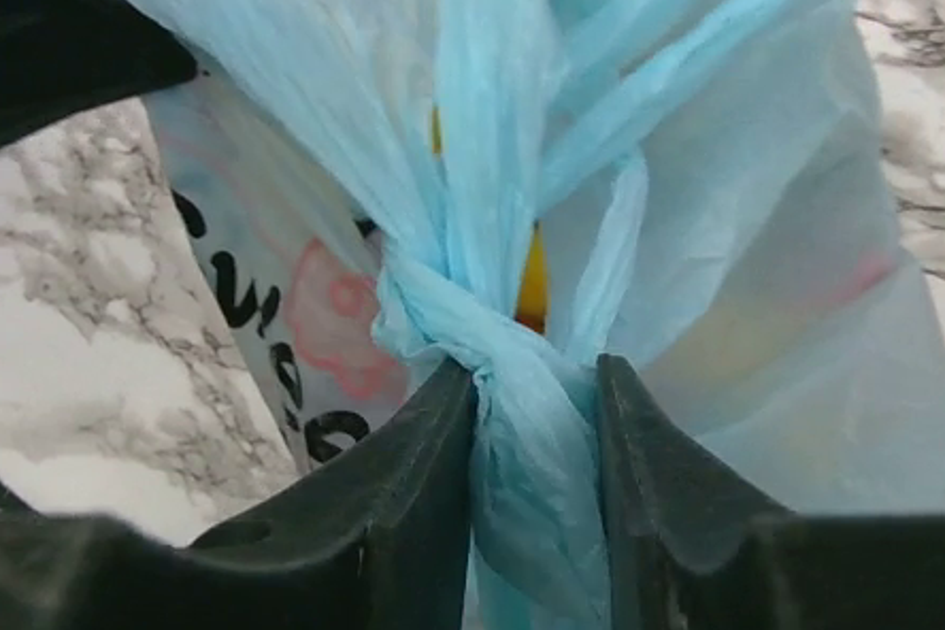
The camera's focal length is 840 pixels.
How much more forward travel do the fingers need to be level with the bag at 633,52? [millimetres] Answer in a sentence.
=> For the fingertips to be even with the bag at 633,52, the arm must advance 62 mm.
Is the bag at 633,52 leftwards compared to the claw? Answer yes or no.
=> No.
